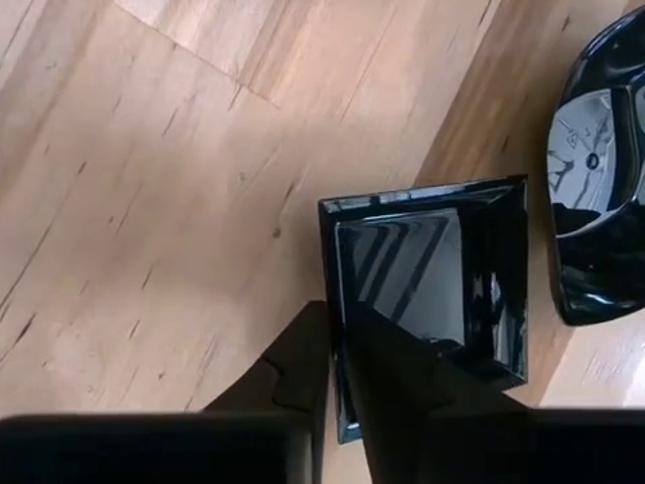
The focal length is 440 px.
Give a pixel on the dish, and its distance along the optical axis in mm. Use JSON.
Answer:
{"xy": [413, 276], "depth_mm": 119}

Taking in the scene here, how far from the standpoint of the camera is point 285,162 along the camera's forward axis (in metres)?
0.111

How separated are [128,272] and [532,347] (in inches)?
5.27

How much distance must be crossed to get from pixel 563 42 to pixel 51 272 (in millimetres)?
161

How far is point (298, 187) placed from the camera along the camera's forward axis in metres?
0.113

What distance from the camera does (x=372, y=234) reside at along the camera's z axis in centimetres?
11.3

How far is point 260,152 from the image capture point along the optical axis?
0.108 meters

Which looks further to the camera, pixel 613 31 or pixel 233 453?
pixel 613 31

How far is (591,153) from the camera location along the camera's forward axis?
123 mm

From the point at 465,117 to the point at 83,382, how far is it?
0.407ft

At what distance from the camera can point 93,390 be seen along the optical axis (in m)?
0.099

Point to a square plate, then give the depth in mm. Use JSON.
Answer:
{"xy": [337, 316], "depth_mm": 101}

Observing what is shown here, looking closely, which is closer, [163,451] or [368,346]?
[163,451]

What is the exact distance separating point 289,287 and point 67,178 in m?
0.058

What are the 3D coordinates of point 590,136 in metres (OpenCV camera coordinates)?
(0.073, -0.029, 0.123)

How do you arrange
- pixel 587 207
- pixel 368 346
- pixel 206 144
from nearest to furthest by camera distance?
pixel 368 346 → pixel 206 144 → pixel 587 207

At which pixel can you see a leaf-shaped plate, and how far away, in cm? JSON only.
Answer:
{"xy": [634, 176], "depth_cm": 12.8}

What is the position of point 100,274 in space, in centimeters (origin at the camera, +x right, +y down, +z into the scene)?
(-5.1, 0.8, 9.7)

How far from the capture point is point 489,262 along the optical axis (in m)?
0.124

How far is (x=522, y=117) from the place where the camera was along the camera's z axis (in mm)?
139
